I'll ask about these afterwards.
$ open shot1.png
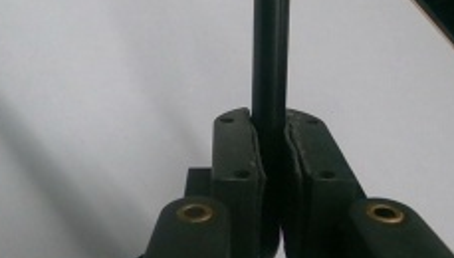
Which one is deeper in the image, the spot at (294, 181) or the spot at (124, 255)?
spot at (124, 255)

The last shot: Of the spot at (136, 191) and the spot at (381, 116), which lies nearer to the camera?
spot at (136, 191)

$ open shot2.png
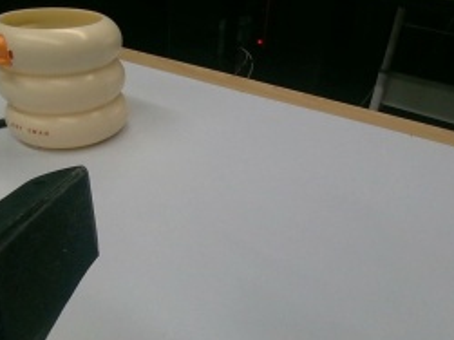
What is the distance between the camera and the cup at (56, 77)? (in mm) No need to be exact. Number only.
305

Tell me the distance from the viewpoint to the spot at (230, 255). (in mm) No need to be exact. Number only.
241

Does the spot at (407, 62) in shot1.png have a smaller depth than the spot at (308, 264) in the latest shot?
No

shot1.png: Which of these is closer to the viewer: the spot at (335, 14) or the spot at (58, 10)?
spot at (58, 10)

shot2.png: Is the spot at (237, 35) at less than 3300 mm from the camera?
Yes

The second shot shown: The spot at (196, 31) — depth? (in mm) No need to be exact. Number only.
1678

